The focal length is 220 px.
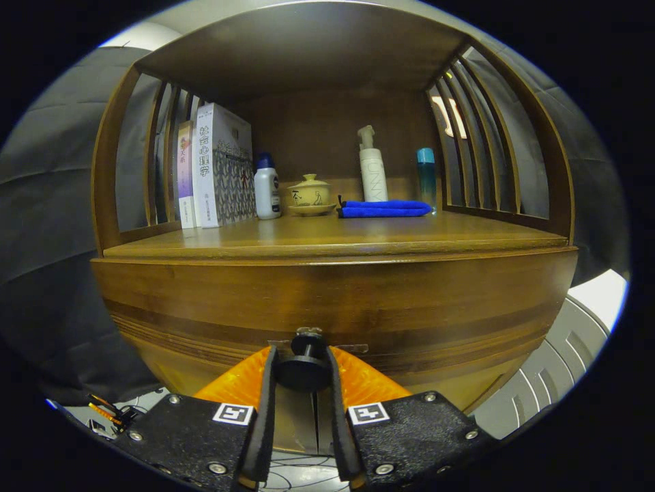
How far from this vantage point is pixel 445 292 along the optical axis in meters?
0.138

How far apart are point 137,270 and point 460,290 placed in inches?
10.60

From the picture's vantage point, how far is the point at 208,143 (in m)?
0.279

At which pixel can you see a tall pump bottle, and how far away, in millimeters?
(371,167), 388 millimeters

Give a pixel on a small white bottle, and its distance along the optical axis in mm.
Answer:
[267,188], 362 mm

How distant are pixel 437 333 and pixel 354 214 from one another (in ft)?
0.740

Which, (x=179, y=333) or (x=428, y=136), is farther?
(x=428, y=136)

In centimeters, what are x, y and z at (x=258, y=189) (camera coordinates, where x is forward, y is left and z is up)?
(36.0, 11.5, 11.2)

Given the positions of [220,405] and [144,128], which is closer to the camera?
[220,405]

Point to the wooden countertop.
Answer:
(336, 236)

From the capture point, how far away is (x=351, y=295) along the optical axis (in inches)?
5.54

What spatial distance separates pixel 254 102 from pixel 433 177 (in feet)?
1.545

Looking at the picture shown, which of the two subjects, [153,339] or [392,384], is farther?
[153,339]

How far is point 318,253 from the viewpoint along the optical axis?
0.145 metres

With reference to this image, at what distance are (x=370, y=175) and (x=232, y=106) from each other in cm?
42.9

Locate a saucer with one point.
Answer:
(311, 210)

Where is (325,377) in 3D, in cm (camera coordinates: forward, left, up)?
(10.7, -0.1, -8.5)

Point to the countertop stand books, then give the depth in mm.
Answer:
[216,167], 300 mm

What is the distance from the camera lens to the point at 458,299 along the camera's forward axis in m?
0.139

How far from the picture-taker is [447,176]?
432 millimetres

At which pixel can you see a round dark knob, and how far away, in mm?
(306, 365), 108 mm

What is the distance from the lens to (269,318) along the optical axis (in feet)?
0.481

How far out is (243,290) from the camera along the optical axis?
144mm
